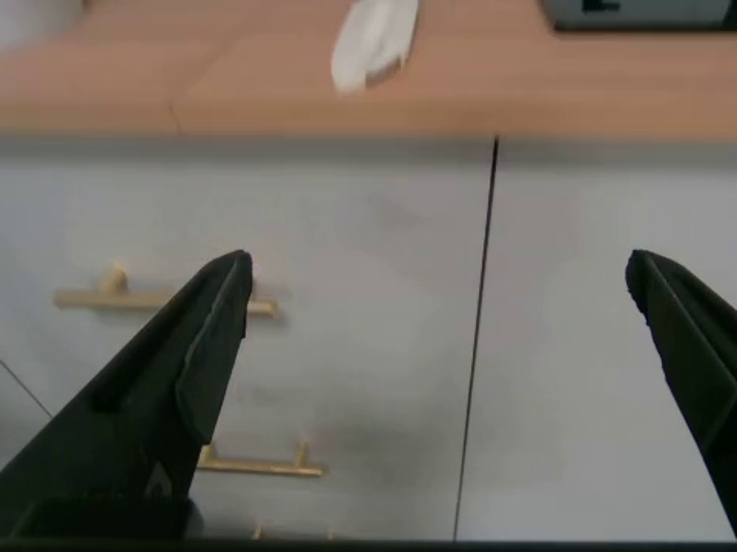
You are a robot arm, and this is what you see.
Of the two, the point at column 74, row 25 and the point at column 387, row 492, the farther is the point at column 387, row 492.
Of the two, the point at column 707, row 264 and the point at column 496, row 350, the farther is the point at column 496, row 350.
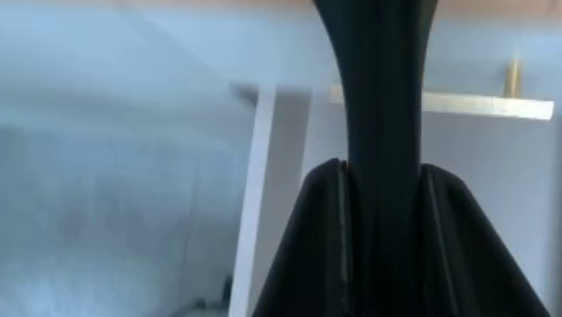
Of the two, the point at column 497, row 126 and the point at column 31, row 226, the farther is the point at column 31, row 226.
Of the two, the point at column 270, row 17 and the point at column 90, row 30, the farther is the point at column 90, row 30.
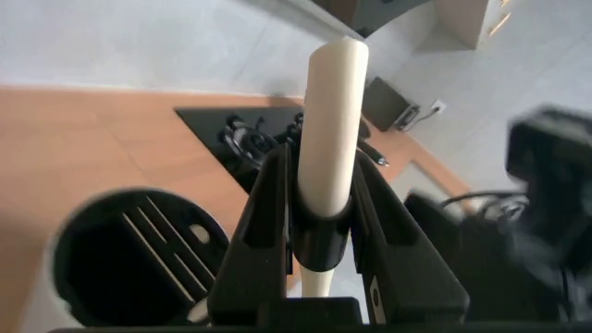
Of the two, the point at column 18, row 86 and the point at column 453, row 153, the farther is the point at column 453, row 153.
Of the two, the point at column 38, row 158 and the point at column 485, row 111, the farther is the point at column 485, row 111.
